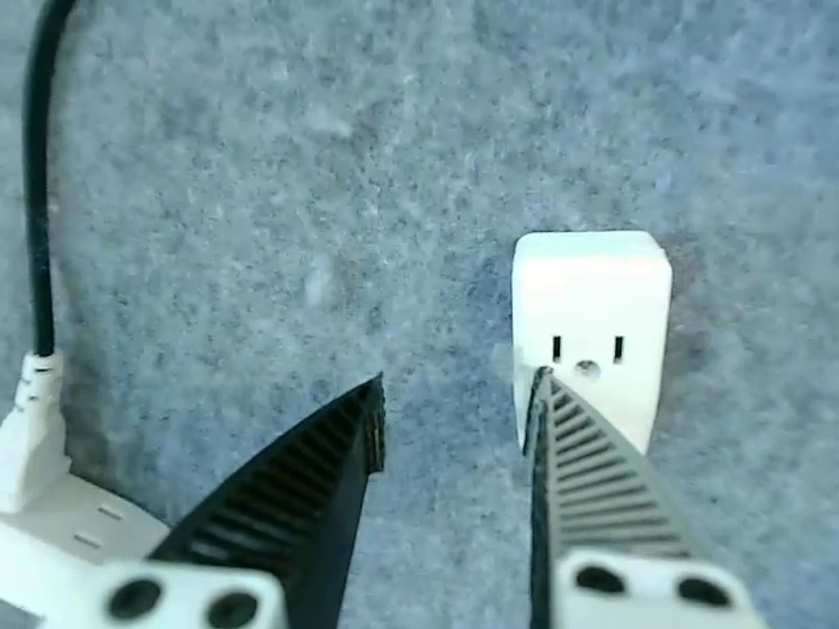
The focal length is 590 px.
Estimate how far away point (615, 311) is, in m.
0.128
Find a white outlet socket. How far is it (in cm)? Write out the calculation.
Position in the image: (590, 321)
Edges: (513, 342), (665, 342)
Apparent size = 665 - 513 = 152 px
Physical size ≈ 3.3 cm
Distance = focal length · physical size / apparent size = 590 · 3.3 / 152 = 12.8 cm
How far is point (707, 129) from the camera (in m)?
0.121
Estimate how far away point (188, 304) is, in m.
0.148
